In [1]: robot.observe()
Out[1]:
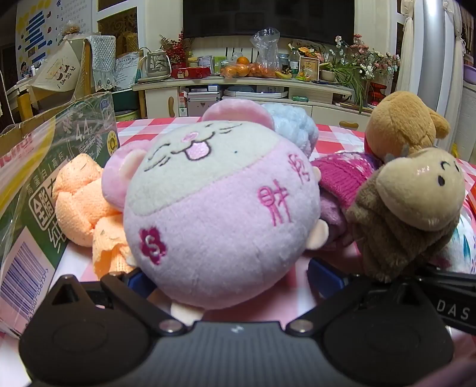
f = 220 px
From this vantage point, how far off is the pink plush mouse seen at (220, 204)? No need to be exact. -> The pink plush mouse seen at (220, 204) sits about 8 cm away.
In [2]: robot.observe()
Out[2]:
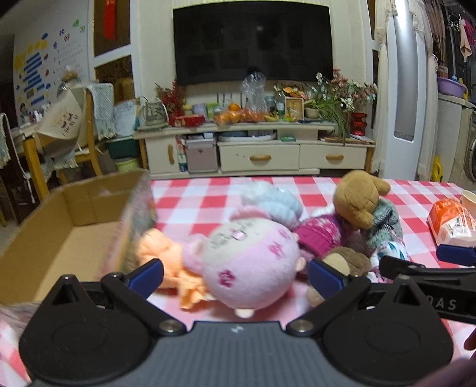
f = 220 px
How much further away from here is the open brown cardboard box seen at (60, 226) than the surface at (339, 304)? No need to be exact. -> 25 cm more distance.
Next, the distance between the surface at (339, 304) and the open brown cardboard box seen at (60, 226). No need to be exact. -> The distance is about 44 cm.
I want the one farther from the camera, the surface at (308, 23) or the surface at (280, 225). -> I'd go with the surface at (308, 23).
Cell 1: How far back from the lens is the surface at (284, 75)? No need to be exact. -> 107 cm, roughly.
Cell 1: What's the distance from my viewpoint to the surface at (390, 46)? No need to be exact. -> It's about 93 cm away.
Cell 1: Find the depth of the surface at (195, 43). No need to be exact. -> Its depth is about 116 cm.
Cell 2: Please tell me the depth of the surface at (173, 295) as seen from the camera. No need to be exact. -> The camera is 25 cm from the surface at (173, 295).
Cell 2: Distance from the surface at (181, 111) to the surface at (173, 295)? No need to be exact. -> It comes to 143 cm.
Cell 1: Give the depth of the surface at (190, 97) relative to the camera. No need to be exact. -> I'd estimate 114 cm.
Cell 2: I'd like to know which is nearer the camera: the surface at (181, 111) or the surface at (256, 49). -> The surface at (256, 49) is closer to the camera.
